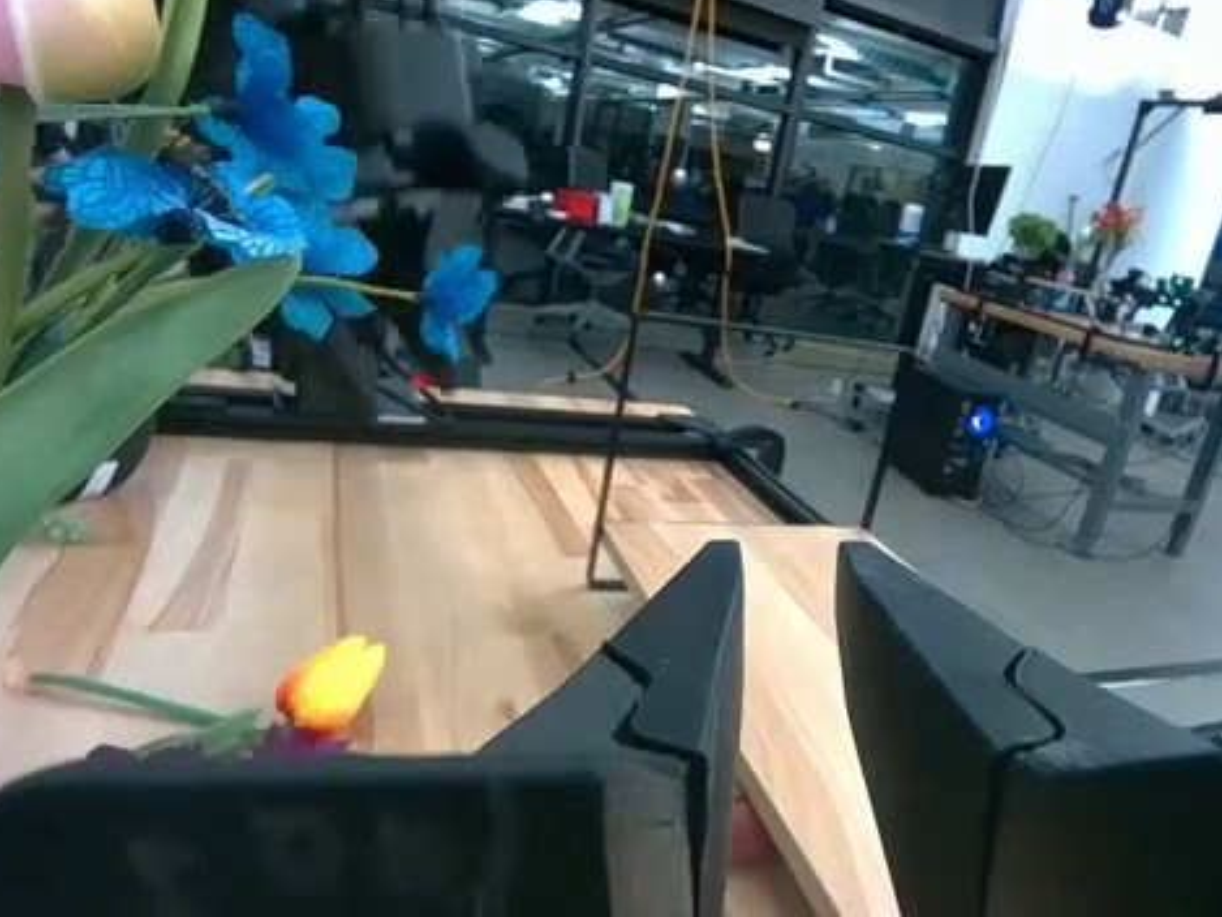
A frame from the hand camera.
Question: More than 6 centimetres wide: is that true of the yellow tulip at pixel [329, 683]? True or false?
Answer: false

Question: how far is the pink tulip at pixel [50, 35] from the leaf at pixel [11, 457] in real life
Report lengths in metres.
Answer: approx 0.064 metres

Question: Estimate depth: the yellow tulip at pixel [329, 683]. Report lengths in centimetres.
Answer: Approximately 34.7 centimetres.

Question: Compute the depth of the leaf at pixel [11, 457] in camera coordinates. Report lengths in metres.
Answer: I'd estimate 0.131 metres.

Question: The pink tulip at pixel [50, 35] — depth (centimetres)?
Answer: Its depth is about 11.0 centimetres.

